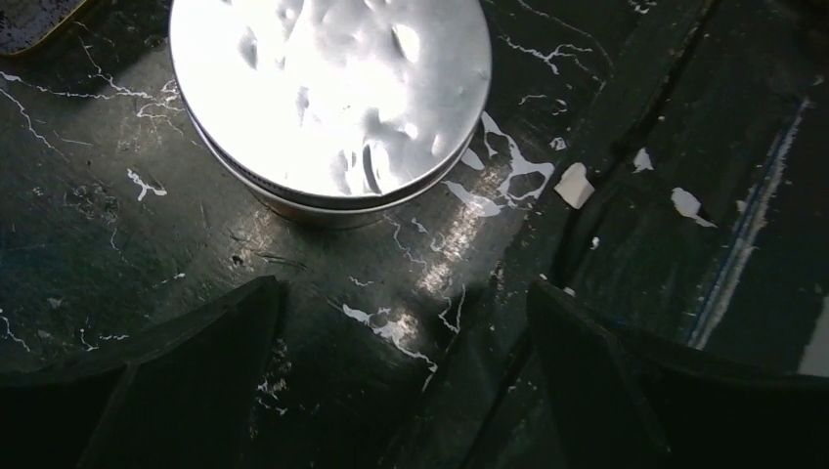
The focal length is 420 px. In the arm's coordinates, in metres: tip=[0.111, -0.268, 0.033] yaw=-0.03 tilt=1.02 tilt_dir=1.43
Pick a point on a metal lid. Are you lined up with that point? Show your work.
Metal lid: pixel (335, 87)
Spot straight below the gripper: (392, 289)
Gap right in the image: about -0.023 m
Gap up in the image: about 0.049 m
Image right, in the arm's axes = (cos(yaw), sin(yaw)) = (cos(-0.03), sin(-0.03)) = (1.000, -0.030)
Image up, in the arm's axes = (-sin(yaw), cos(yaw)) = (0.030, 1.000)
Move = gap right * image right + gap up * image up = -0.023 * (1.000, -0.030) + 0.049 * (0.030, 1.000) = (-0.022, 0.050) m
New position = tip + move = (0.111, -0.268) + (-0.022, 0.050) = (0.089, -0.218) m
Distance to move = sqrt((-0.022)^2 + 0.050^2) = 0.055 m
Lined up (within 0.02 m)? 0.055 >= 0.02, so no
